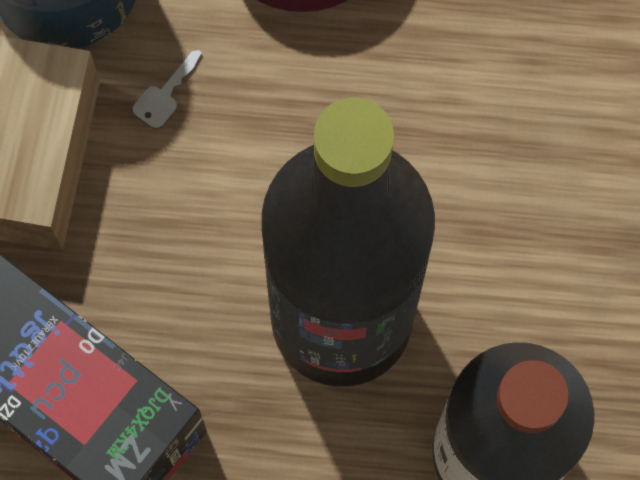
(1) Estimate the camera's range to the bottle located at (514, 417). No need to be exact.
Solution: 0.78 m.
(2) Give the depth of the spot at (500, 17) relative to the camera. No need to be exact.
Solution: 1.01 m.
(3) Compute the depth of the key located at (162, 97) in camera coordinates. No need to be exact.
Solution: 0.99 m.
(4) Tell me the distance from the viewpoint to the spot at (317, 212). No need to be exact.
Solution: 0.74 m.
